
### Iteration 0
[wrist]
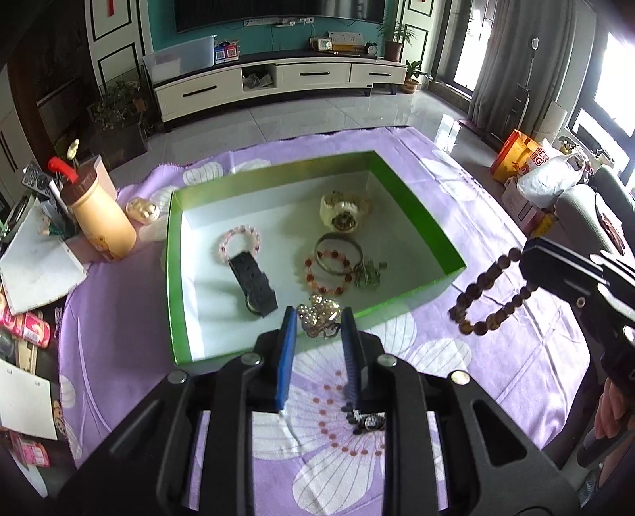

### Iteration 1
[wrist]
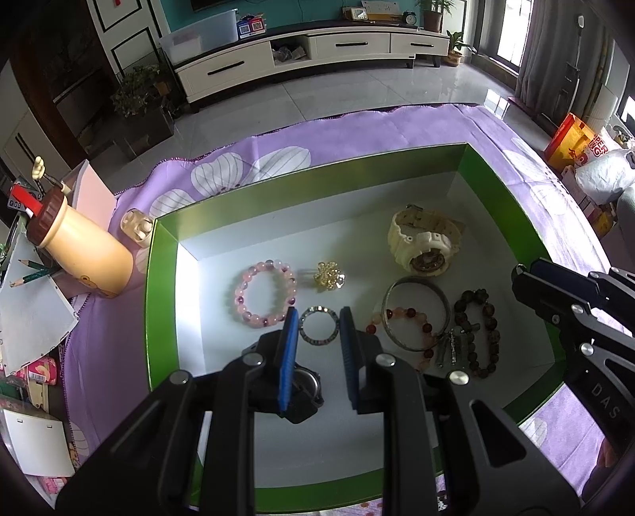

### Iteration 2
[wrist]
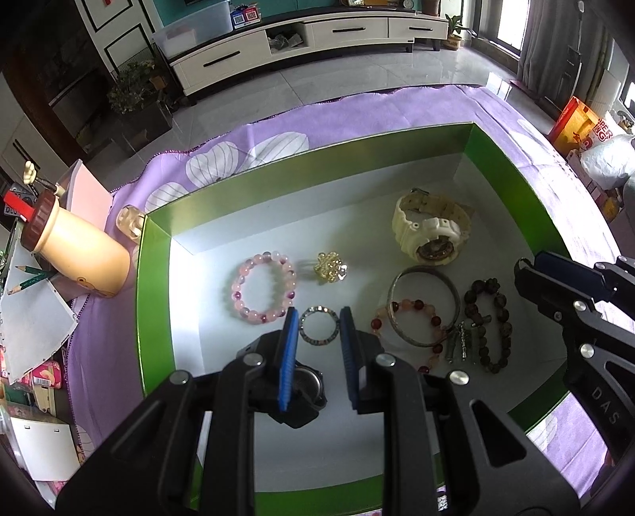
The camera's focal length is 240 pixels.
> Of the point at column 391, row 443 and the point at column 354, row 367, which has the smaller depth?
The point at column 391, row 443
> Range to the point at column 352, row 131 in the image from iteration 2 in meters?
0.264 m
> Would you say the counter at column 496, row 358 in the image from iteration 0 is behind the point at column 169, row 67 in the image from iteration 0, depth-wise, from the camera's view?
No
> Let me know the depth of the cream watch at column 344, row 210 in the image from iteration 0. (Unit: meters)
0.289 m
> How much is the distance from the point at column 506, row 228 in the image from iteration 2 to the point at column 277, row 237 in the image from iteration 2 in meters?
0.198 m
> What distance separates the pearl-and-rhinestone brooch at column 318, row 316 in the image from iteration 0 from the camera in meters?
0.119 m
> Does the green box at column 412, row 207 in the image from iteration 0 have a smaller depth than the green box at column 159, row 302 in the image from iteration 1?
No
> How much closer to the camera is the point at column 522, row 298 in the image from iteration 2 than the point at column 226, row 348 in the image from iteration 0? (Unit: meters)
0.076 m
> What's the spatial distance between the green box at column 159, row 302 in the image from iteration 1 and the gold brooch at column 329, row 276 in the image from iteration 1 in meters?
0.132 m
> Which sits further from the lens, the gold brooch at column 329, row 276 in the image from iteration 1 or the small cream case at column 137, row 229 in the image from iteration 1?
The small cream case
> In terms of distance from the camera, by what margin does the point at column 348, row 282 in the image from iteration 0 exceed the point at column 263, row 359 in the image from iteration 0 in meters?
0.197 m
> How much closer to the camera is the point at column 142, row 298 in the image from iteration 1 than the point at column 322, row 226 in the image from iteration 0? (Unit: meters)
0.114 m
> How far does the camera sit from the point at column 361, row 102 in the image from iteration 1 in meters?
1.158 m
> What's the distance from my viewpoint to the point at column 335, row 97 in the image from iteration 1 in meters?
1.203 m
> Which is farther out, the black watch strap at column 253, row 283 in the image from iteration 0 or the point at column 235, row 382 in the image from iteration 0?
The black watch strap at column 253, row 283 in the image from iteration 0
